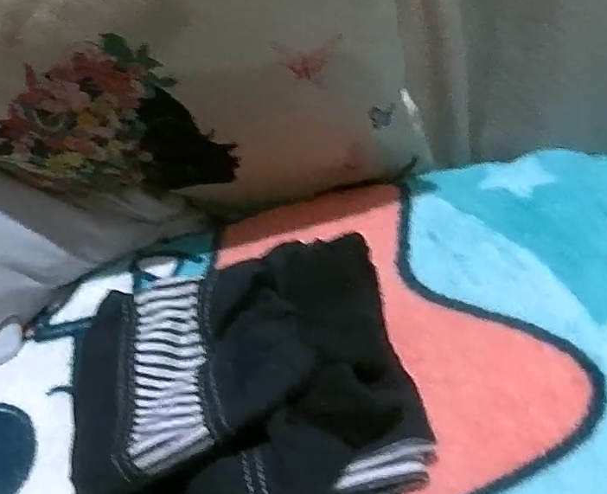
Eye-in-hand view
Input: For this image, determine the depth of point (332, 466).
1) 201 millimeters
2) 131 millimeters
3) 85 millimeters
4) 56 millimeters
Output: 1
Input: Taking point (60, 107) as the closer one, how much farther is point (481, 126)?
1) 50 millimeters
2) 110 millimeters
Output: 2
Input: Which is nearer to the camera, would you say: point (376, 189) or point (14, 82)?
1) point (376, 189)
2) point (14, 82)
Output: 2
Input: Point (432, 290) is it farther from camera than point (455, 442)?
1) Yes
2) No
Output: 1
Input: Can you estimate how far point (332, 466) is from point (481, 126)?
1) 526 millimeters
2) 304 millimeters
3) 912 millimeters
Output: 2
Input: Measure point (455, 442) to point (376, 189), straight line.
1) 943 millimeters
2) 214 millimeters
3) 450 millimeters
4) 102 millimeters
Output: 2
